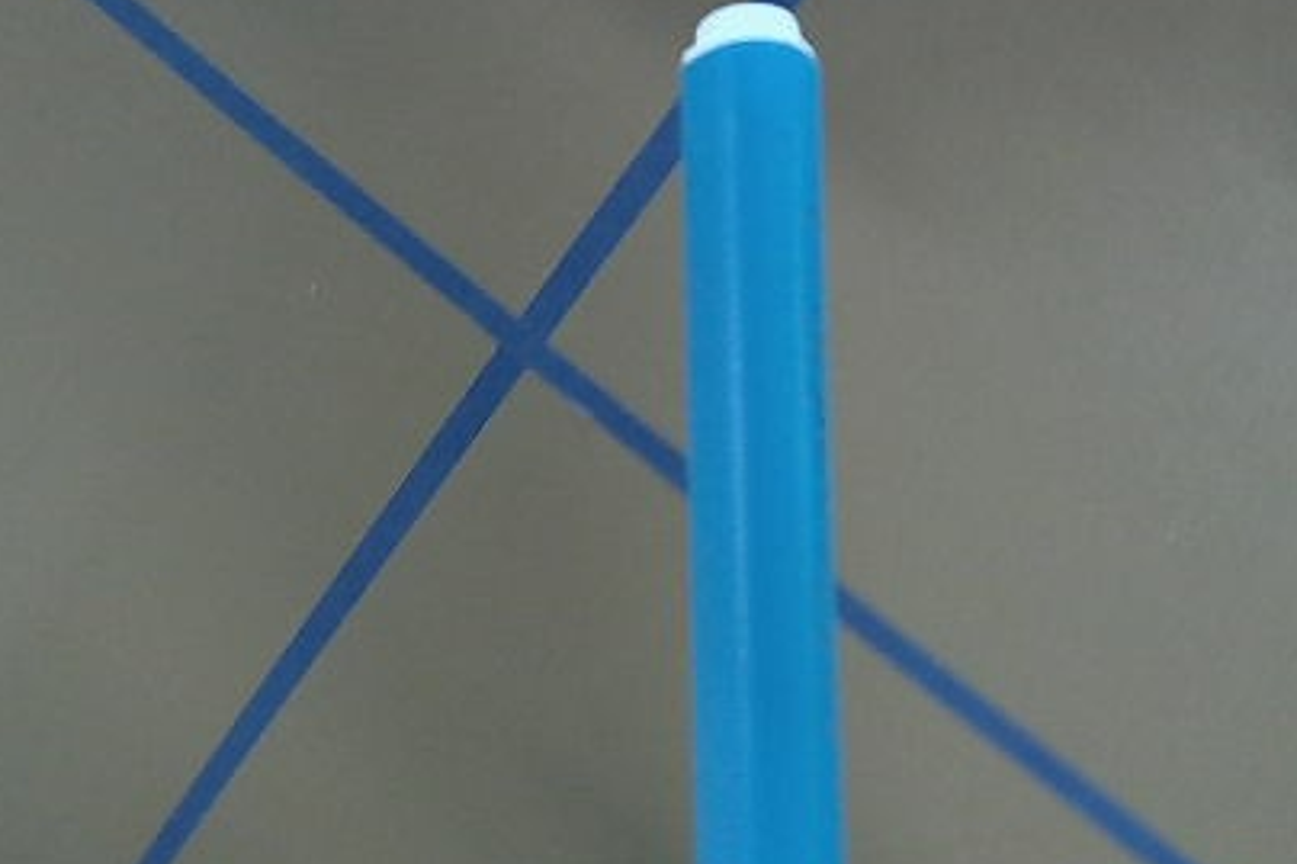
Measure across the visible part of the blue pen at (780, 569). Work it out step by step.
Physical size ≈ 1.3 cm
Edge pixels: (693, 573), (831, 568)
Size in pixels = √((831 - 693)² + (573 - 568)²) = 138 px
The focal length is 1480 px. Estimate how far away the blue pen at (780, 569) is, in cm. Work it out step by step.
Depth = focal length · physical size / size in pixels = 1480 · 1.3 / 138 = 13.9 cm
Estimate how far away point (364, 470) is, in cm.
45.7
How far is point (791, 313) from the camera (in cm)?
14.4
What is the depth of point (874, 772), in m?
0.42
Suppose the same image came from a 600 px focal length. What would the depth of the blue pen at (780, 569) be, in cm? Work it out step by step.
Depth = focal length · physical size / size in pixels = 600 · 1.3 / 138 = 5.7 cm
